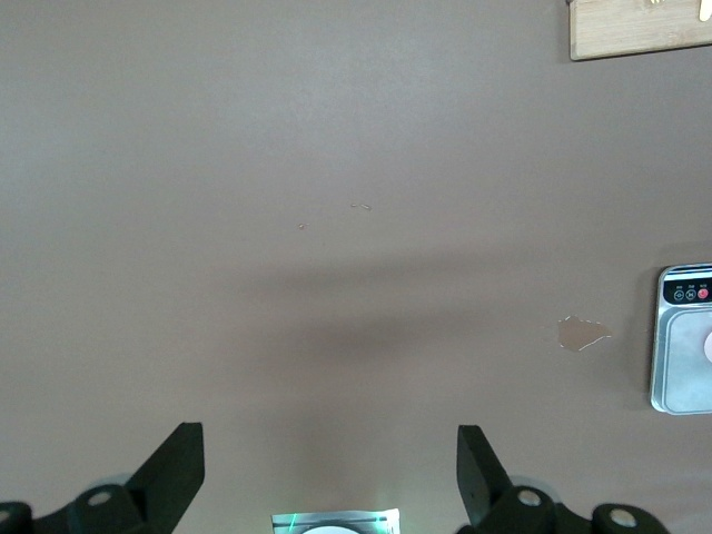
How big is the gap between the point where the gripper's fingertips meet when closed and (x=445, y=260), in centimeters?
41.7

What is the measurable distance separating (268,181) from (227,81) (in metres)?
0.125

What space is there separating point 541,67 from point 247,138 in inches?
14.04

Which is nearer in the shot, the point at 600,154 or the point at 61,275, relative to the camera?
the point at 600,154

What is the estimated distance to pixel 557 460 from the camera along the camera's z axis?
0.620 m

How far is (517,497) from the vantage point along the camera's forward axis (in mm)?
104

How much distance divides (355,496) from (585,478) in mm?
340

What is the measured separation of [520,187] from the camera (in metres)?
0.530

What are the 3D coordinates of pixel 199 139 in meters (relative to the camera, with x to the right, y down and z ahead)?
(-0.196, -0.163, 0.527)

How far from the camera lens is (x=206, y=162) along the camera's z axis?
533 mm

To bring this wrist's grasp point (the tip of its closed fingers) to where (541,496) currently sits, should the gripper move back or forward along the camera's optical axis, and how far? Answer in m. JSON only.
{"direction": "back", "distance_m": 0.057}

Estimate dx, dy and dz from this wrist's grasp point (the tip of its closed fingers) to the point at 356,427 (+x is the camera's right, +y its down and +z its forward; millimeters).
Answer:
(6, 161, 453)

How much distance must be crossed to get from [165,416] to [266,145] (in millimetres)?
413

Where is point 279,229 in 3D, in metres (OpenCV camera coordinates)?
(-0.102, -0.054, 0.551)

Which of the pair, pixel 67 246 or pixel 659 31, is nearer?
pixel 659 31

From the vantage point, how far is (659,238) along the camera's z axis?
54.0cm

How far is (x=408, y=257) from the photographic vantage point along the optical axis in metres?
0.556

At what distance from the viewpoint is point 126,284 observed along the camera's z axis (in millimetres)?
575

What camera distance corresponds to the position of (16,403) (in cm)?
62.3

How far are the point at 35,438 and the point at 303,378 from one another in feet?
1.373

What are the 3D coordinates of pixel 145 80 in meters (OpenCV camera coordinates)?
(-0.257, -0.229, 0.512)

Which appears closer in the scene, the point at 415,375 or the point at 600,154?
the point at 600,154

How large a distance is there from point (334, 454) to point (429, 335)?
0.230 m

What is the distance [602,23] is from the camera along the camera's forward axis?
477 mm

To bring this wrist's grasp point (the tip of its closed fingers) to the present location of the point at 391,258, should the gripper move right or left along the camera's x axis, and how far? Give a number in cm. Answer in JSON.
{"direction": "right", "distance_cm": 5.1}
